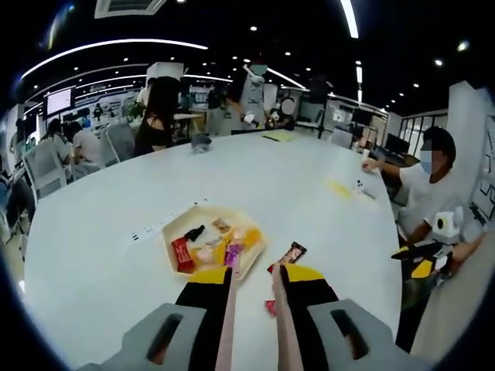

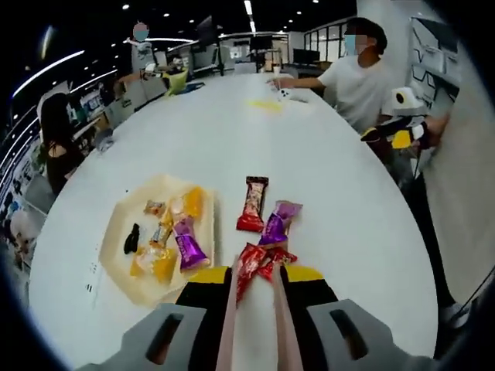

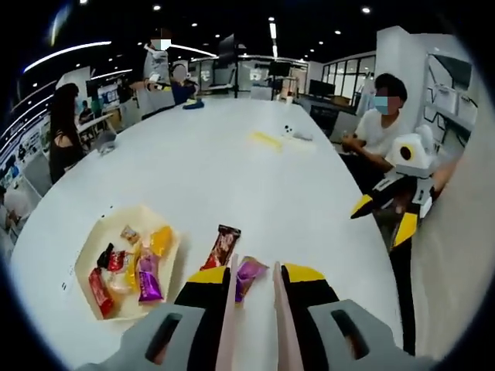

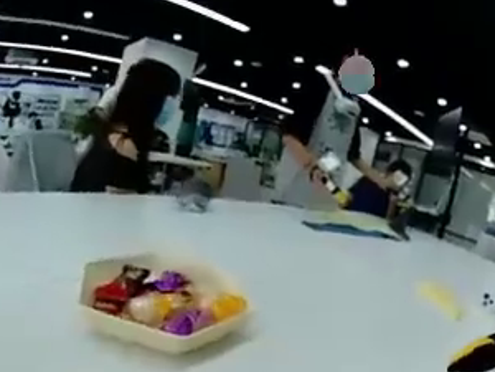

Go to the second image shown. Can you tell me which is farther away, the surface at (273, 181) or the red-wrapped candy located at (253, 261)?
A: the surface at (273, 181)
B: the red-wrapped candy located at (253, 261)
A
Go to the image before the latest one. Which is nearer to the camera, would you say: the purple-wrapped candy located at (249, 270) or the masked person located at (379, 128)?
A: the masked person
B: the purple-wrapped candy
B
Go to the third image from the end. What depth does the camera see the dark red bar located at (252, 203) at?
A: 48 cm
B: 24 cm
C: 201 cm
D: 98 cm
B
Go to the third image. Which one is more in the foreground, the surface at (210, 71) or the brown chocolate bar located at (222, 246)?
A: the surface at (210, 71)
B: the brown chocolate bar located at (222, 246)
B
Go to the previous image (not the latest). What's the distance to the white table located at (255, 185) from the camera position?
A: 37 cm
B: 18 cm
A
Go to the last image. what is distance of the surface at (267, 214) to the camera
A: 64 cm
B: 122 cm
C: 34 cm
B
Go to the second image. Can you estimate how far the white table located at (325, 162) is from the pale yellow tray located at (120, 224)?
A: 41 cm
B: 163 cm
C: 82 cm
A
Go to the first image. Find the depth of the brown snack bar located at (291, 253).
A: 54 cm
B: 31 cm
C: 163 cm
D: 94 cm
B
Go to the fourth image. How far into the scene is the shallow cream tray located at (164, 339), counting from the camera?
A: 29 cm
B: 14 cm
A
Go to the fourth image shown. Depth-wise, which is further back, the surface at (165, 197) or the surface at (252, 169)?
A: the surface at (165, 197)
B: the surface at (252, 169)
B
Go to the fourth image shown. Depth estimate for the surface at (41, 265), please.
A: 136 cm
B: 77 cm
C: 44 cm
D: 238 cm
C
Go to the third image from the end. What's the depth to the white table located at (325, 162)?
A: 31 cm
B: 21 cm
A
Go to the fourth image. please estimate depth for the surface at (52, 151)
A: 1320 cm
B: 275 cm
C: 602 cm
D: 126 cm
D
